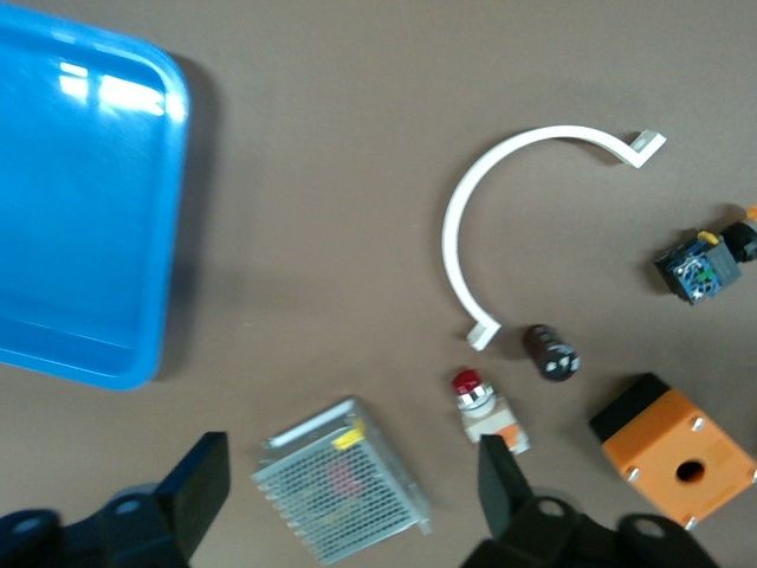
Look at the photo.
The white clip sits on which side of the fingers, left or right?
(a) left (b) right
(b)
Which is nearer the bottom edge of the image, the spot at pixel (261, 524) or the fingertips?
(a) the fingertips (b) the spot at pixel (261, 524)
(b)
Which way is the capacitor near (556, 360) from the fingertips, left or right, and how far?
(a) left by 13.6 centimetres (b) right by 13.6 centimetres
(b)
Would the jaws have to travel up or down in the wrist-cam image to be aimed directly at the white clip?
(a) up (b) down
(a)
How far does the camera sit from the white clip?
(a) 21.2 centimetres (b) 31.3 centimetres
(b)
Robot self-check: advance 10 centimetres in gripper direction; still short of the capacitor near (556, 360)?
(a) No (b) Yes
(b)
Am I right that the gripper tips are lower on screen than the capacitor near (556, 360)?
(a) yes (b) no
(a)
